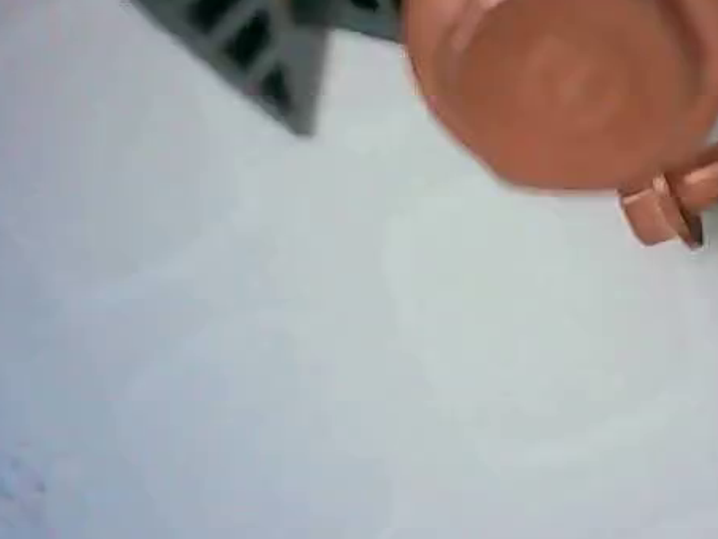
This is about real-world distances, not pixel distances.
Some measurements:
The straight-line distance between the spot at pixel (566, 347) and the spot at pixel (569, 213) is 2.2 in.
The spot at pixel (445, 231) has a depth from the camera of 11.0 in.
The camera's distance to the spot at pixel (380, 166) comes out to 11.2 in.
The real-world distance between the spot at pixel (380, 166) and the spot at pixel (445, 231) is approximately 1.4 in.
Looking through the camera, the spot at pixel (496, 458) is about 10.3 in away.
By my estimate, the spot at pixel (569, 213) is 11.4 in from the camera.
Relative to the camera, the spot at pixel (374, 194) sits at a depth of 11.1 in.
